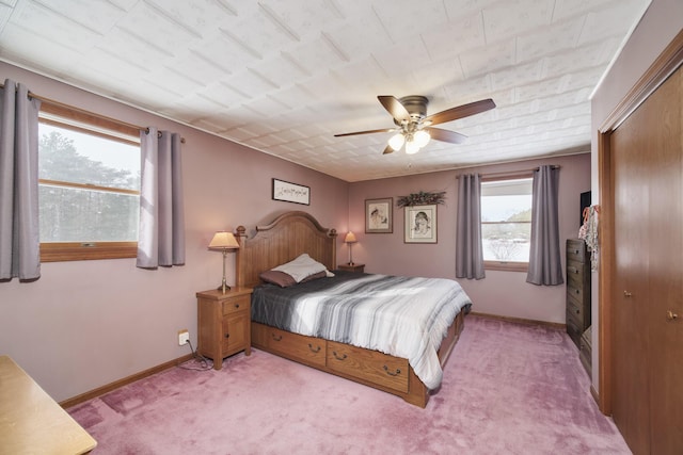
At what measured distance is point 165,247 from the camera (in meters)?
2.80

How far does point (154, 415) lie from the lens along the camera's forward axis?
2.17 meters

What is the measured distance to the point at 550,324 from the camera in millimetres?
4250

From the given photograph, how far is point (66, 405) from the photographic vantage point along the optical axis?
7.41 feet

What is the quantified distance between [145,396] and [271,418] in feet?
3.73

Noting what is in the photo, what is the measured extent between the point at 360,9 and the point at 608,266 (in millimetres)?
2393

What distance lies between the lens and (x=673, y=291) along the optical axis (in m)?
1.35

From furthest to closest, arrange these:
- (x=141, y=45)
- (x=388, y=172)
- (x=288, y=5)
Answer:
(x=388, y=172) > (x=141, y=45) > (x=288, y=5)

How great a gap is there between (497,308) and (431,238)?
1.51 metres

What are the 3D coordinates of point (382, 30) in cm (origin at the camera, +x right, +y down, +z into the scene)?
(24, -114, 169)

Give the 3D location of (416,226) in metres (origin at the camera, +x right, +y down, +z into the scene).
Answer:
(1.38, -0.02, 5.34)

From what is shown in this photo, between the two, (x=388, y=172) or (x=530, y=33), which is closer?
(x=530, y=33)

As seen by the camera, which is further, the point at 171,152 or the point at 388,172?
the point at 388,172

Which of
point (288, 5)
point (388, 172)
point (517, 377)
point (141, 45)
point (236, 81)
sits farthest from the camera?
point (388, 172)

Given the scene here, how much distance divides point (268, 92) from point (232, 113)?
626mm

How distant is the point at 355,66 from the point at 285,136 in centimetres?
163

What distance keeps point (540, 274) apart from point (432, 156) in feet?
7.58

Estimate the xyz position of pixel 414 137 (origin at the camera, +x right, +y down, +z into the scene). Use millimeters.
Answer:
(614, -753, 2457)

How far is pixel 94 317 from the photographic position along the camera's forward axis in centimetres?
243

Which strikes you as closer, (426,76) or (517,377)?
(426,76)

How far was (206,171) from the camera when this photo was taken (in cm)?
334

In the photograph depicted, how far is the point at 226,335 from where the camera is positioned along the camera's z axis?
2.98m

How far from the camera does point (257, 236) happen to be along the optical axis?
386 cm
